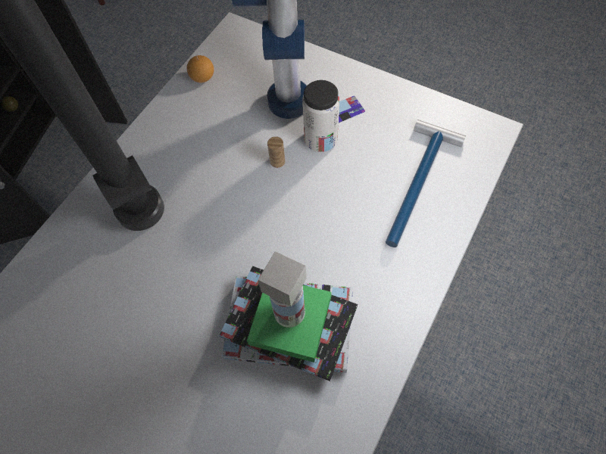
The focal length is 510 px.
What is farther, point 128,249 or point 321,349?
point 128,249

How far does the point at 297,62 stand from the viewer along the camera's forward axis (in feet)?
3.467

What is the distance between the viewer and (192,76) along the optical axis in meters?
1.191

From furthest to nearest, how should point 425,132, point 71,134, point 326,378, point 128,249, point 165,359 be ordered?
point 425,132, point 128,249, point 165,359, point 326,378, point 71,134

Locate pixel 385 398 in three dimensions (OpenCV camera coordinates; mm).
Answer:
(142, 296, 883)

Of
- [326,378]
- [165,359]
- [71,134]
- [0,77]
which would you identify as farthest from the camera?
[0,77]

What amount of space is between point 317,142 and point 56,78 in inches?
21.32

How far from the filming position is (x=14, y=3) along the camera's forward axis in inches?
22.87

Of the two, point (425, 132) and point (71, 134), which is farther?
point (425, 132)

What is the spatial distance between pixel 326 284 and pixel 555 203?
1.293 m

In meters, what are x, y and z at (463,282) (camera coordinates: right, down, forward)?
(0.551, 0.191, 1.752)

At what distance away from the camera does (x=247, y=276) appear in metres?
0.955

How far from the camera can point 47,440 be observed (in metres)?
0.868

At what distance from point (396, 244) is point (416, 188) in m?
0.133

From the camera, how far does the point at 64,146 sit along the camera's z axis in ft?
6.783

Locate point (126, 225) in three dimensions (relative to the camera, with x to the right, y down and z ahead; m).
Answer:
(-0.354, -0.004, 1.026)

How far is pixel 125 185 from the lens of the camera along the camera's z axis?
0.936 meters

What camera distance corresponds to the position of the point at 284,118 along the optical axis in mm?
1164

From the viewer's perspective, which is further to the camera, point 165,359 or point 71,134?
point 165,359

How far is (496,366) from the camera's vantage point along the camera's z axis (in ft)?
5.317

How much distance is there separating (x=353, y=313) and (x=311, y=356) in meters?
0.115

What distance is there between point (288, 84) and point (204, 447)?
728mm

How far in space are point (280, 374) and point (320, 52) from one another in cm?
77.9
